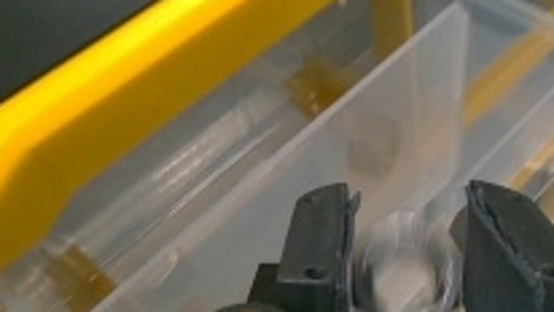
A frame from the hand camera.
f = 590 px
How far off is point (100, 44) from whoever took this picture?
4.5 inches
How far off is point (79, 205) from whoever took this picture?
5.0 inches
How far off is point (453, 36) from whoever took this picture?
5.6 inches
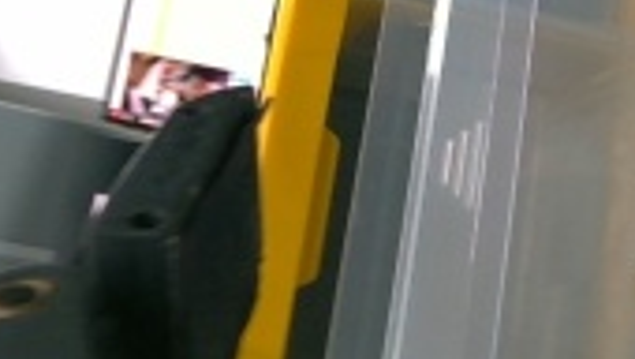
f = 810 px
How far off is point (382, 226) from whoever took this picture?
7.7 inches
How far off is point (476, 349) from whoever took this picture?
4.6 inches
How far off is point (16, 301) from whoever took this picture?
2.9 inches
